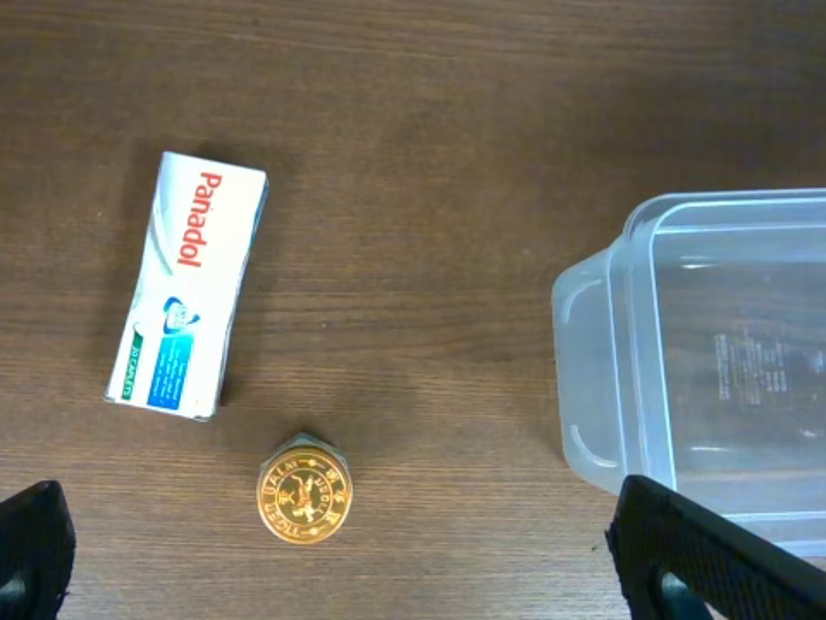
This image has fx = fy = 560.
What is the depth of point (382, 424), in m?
0.288
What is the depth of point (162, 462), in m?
0.279
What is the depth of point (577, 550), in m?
0.287
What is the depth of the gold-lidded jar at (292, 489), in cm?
23.2
